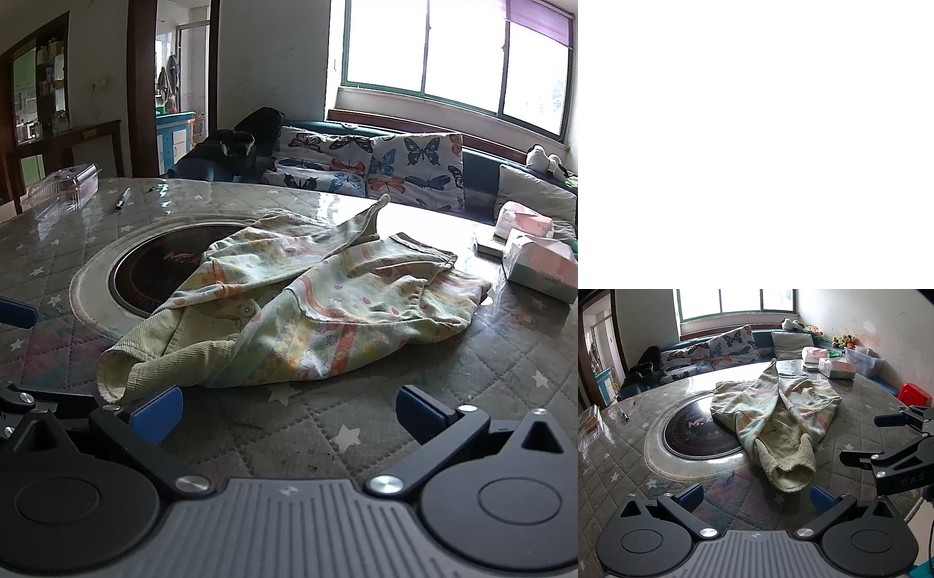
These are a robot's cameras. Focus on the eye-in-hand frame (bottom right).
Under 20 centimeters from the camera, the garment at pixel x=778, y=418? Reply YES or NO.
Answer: NO
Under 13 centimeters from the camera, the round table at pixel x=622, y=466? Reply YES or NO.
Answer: NO
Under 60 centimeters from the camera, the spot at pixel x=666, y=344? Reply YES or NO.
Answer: NO
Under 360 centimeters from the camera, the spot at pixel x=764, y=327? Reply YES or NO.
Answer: YES
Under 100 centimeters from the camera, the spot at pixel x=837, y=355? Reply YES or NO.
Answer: NO
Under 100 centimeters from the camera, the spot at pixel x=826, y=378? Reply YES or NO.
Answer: YES
